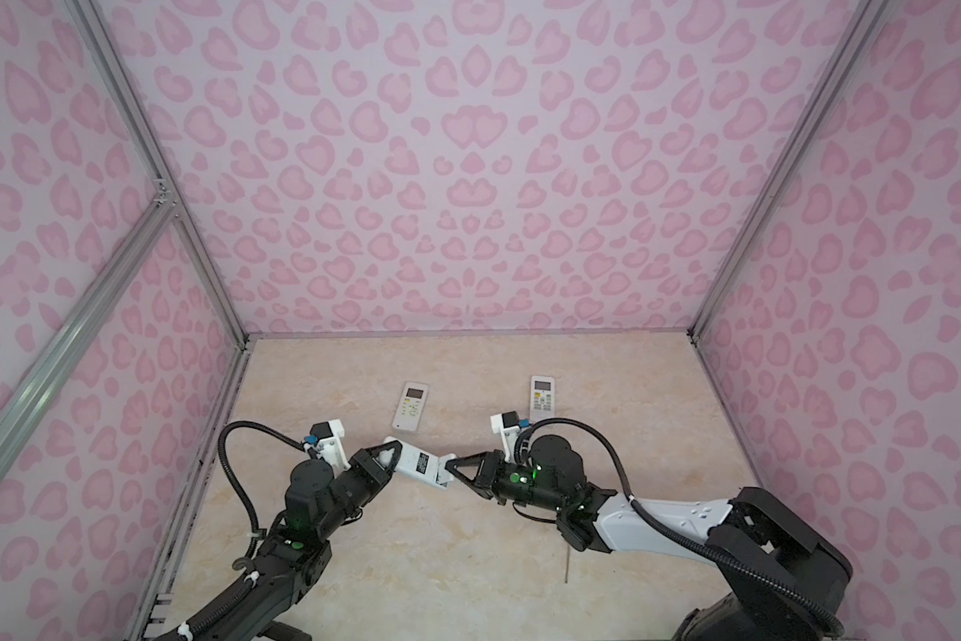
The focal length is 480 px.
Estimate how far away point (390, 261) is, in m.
1.101
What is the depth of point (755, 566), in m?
0.453
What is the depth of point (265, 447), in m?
1.020
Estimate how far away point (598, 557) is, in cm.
87.7
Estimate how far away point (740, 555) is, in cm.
45.8
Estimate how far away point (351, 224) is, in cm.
102.8
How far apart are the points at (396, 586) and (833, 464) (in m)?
0.808
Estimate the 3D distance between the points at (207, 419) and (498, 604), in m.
0.765
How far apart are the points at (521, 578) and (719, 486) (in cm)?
45.2
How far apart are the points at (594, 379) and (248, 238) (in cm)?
85.2
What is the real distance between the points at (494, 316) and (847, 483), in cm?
77.4
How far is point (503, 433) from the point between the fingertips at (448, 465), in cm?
11.0
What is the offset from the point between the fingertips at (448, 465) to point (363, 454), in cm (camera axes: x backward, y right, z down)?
7.6, -13.1, -3.2
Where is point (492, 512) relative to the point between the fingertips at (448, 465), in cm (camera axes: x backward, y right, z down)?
-11.6, 8.8, 11.2
